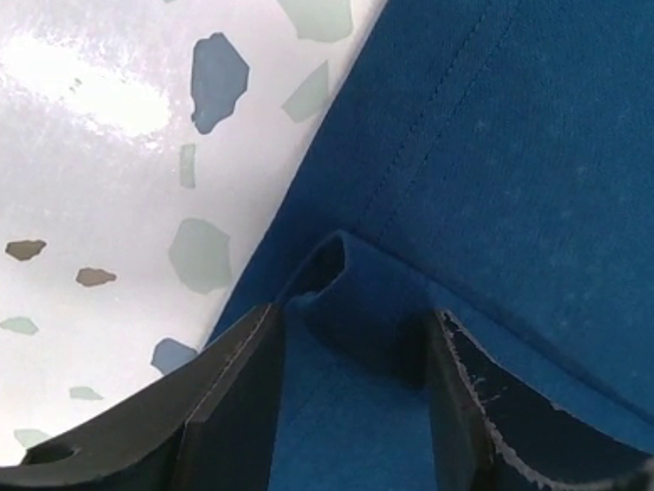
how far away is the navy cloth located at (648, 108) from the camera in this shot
The depth is 149 millimeters.
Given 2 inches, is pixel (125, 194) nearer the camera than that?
no
